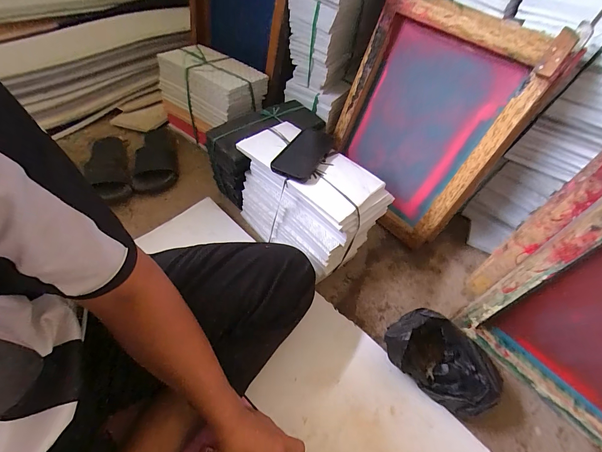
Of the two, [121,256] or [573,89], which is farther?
[573,89]

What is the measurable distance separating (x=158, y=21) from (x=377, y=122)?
87.0cm

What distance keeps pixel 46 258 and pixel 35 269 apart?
0.014 m

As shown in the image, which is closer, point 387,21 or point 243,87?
point 387,21

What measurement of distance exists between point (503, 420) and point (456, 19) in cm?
73.2

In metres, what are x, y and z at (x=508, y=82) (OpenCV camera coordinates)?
(0.368, -0.255, 0.514)

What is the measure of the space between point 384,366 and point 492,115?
0.525 metres

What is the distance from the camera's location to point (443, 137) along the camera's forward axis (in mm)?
646

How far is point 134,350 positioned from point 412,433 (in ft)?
1.548

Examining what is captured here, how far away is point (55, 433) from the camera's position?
293mm

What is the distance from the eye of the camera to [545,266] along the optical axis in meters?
0.445

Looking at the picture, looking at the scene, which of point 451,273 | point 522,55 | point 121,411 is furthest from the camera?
point 451,273

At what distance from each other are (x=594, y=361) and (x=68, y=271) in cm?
75.0

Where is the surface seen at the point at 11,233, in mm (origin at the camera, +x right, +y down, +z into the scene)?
(-219, 6, 220)

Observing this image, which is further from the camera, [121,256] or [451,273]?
[451,273]

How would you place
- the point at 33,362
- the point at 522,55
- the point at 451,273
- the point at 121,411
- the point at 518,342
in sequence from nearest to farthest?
the point at 33,362 < the point at 121,411 < the point at 522,55 < the point at 518,342 < the point at 451,273

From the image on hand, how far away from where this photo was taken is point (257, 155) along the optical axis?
0.584 meters

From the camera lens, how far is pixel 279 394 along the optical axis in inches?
20.49

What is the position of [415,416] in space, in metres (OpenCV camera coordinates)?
(0.204, 0.340, 0.517)

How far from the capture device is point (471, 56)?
1.739 ft

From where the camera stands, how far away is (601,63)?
480 millimetres

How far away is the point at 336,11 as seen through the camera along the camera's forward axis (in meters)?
0.602

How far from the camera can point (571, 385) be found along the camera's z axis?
0.513m
